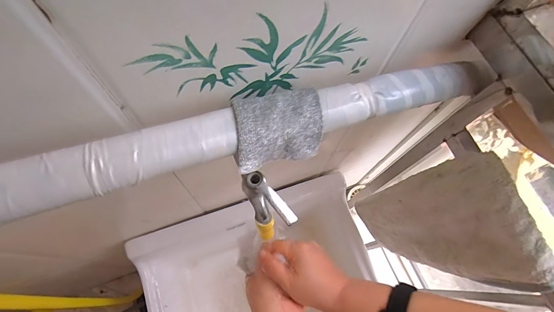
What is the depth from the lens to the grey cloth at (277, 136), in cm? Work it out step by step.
Opposite edges: (237, 137), (323, 121)
Real size parallel to the image plane ≈ 8.6 cm
Size in pixels = √((323 - 237)² + (137 - 121)²) = 87 px
Focal length ≈ 310 px
Depth = focal length · real size / size in pixels = 310 · 8.6 / 87 = 30.6 cm
